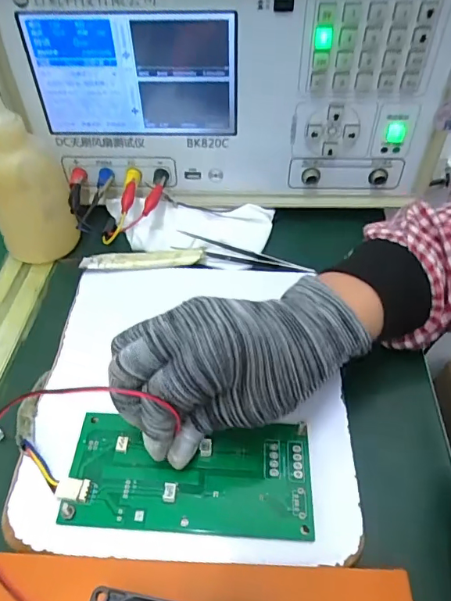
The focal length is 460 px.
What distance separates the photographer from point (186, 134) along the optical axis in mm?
388

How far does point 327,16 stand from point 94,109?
19.0 centimetres

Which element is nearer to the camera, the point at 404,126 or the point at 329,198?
the point at 404,126

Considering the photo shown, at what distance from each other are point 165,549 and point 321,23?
0.34 metres

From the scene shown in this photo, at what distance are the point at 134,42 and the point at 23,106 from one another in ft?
0.35

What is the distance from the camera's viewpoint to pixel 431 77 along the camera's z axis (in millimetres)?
346

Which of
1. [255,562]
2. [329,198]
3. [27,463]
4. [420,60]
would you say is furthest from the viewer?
[329,198]

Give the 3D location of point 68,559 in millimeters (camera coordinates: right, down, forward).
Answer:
(-79, 130, 227)

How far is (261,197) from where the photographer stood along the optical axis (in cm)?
42.4

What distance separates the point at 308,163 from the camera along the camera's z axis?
0.40 meters

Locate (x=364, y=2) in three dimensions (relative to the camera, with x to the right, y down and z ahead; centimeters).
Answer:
(9.3, -20.0, 31.4)

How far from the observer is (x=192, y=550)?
232mm

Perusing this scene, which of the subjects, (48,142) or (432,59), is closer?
(432,59)

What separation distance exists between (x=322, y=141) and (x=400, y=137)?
0.207 feet

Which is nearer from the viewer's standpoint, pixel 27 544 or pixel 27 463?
pixel 27 544

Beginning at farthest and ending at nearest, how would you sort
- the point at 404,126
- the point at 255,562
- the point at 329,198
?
the point at 329,198 > the point at 404,126 > the point at 255,562

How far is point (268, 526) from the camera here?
24.0 centimetres

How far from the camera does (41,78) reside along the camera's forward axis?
1.186ft

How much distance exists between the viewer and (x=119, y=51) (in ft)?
1.14

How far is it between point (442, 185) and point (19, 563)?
1.969ft

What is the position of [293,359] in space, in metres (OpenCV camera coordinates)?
(0.034, 0.030, 0.229)

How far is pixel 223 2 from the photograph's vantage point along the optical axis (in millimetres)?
320

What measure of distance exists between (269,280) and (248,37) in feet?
0.59
